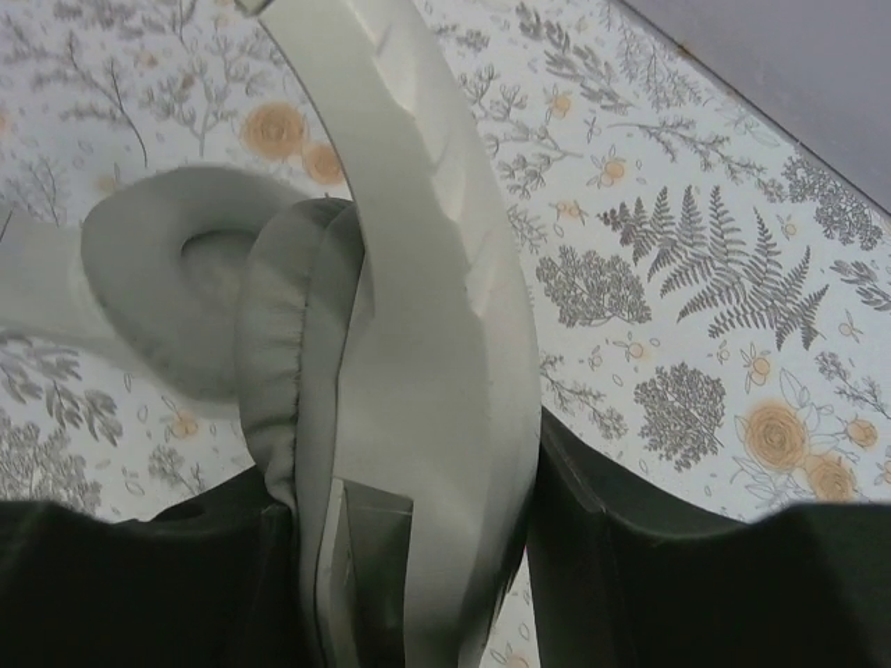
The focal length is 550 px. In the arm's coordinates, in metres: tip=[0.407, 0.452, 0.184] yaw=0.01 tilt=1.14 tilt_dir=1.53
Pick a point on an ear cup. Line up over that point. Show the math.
Ear cup: at (295, 292)
Spot straight below the gripper: (440, 410)
Error right in the image: about -0.029 m
Error up in the image: about 0.008 m
Image right, in the arm's axes = (cos(yaw), sin(yaw)) = (cos(0.01), sin(0.01)) = (1.000, 0.010)
Image up, in the arm's axes = (-sin(yaw), cos(yaw)) = (-0.010, 1.000)
Move = error right * image right + error up * image up = -0.029 * (1.000, 0.010) + 0.008 * (-0.010, 1.000) = (-0.029, 0.008) m
Target = tip + move = (0.407, 0.452) + (-0.029, 0.008) = (0.378, 0.460) m
Length of the move = sqrt((-0.029)^2 + 0.008^2) = 0.030 m
Lined up before the move (within 0.02 m)? 0.030 >= 0.02, so no
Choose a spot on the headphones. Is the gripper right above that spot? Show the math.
Headphones: at (369, 344)
Spot straight below the gripper: (440, 410)
Error right in the image: about -0.017 m
Error up in the image: about -0.001 m
Image right, in the arm's axes = (cos(yaw), sin(yaw)) = (cos(0.01), sin(0.01)) = (1.000, 0.010)
Image up, in the arm's axes = (-sin(yaw), cos(yaw)) = (-0.010, 1.000)
Move = error right * image right + error up * image up = -0.017 * (1.000, 0.010) + (-0.001) * (-0.010, 1.000) = (-0.017, -0.001) m
Target = tip + move = (0.407, 0.452) + (-0.017, -0.001) = (0.390, 0.451) m
Length of the move = sqrt((-0.017)^2 + (-0.001)^2) = 0.017 m
Lined up (within 0.02 m)? 0.017 < 0.02, so yes
